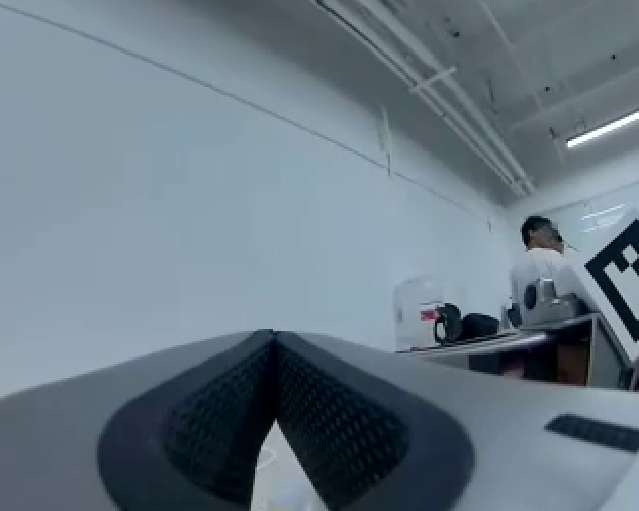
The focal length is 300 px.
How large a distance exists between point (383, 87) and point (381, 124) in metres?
0.54

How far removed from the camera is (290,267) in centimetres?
146.7

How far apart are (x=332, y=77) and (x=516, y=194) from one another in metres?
4.56

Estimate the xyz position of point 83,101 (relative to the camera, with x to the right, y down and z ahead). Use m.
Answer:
(-0.877, -0.537, 0.832)

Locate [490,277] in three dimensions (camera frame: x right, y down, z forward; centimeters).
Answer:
(213.0, 34.1, 372.6)

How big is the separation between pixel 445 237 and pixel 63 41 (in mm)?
3119

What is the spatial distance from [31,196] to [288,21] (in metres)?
2.01

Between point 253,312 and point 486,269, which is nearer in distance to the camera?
point 253,312

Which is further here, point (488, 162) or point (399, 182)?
point (488, 162)

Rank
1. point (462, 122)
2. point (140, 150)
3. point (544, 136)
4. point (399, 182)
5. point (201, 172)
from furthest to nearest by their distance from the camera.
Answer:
point (544, 136) > point (462, 122) > point (399, 182) > point (201, 172) > point (140, 150)

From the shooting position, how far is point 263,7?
5.326 feet

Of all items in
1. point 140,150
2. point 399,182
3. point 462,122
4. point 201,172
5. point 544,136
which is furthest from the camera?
point 544,136

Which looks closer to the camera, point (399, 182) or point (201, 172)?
point (201, 172)

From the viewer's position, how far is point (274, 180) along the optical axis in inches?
57.75

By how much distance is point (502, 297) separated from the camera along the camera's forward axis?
4000 mm

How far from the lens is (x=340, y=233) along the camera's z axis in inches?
69.74

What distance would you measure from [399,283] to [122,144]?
6.046 feet

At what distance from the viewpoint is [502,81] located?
341.5 centimetres

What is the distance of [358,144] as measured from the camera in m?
2.08

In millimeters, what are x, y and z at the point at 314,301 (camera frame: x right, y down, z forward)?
(-24, 232, 1550)

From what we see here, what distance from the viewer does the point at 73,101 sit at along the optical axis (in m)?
0.81

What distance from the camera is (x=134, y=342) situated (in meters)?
0.94

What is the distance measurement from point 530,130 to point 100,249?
18.712 ft
